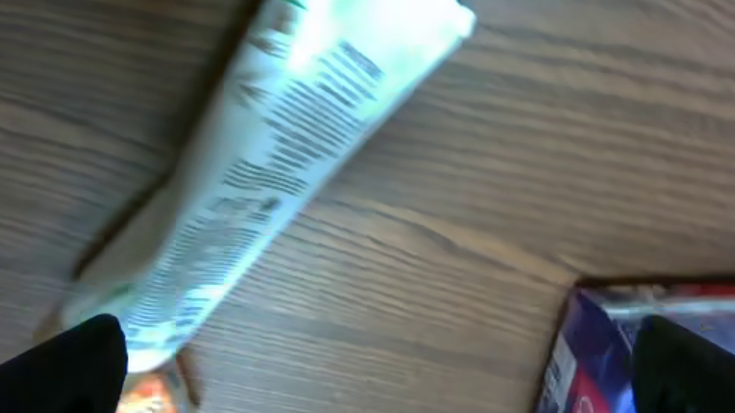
finger alignment to the packet located at 361,21 = Left: 0 cm; up: 5 cm
the packet located at 361,21 along-axis distance ahead of gripper = 9 cm
